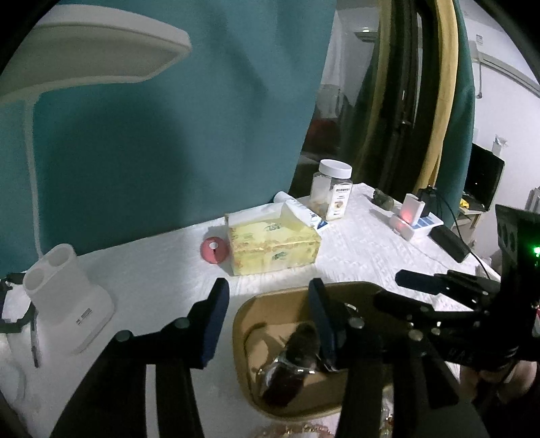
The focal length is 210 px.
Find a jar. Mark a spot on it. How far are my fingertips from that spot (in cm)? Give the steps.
Where the fingertips would meet: at (267, 284), depth ~ 13.1 cm
Jar: at (332, 184), depth ~ 36.5 cm
Ahead = object depth - fingertip depth = 36.5 - 13.1 = 23.4 cm
Right of the fingertips ~ 12.1 cm
Down from the fingertips ~ -11.9 cm
Straight-line distance = sqrt(ahead**2 + right**2 + down**2) = sqrt(23.4**2 + 12.1**2 + (-11.9)**2) = 28.9 cm
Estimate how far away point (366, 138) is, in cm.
104.4
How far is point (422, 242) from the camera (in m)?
0.375
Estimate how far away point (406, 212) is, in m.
0.386
